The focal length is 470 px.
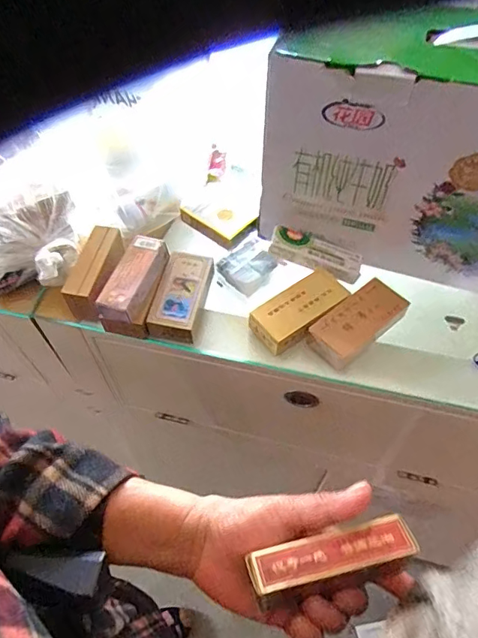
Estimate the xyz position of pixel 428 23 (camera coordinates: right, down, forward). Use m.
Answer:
(0.157, -0.248, 0.421)

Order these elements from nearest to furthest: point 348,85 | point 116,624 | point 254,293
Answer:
point 116,624 → point 348,85 → point 254,293

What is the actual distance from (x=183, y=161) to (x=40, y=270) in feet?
0.76

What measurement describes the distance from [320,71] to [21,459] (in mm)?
386

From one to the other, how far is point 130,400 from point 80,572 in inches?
17.09

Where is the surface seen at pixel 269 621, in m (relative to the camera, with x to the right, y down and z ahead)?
(0.020, 0.210, 0.321)

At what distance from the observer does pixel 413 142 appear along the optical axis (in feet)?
1.45

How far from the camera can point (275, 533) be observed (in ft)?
1.00

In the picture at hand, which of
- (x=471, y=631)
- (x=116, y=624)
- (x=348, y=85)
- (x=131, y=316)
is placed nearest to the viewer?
(x=471, y=631)

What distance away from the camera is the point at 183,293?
0.52 meters

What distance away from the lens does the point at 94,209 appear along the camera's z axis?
0.60m

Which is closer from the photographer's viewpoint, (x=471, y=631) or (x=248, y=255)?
(x=471, y=631)

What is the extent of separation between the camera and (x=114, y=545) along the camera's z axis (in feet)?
1.06

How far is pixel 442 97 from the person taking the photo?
40.2 cm

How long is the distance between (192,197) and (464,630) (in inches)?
21.42

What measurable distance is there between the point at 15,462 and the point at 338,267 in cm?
39.3

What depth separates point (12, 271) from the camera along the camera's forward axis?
21.02 inches

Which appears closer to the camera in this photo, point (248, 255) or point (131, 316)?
point (131, 316)

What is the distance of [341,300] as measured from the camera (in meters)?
0.52

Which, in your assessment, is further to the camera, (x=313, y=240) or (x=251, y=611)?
(x=313, y=240)

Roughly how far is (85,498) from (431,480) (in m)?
0.52

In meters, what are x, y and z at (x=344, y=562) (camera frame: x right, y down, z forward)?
(0.064, 0.149, 0.289)

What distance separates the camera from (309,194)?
1.715ft
